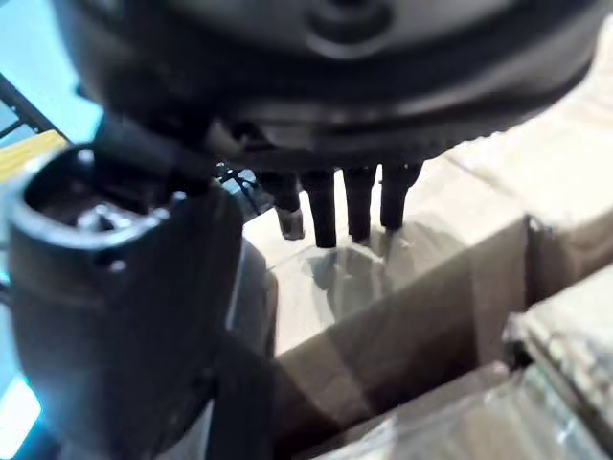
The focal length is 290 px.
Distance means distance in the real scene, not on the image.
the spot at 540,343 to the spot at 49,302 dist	13.9 centimetres
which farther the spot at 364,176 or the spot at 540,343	the spot at 364,176
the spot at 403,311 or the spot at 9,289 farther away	the spot at 403,311
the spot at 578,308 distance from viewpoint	10.4 centimetres
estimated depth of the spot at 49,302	3.9 centimetres
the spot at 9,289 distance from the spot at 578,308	15.4 centimetres
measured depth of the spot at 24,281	3.8 centimetres
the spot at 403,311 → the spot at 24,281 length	14.8 centimetres
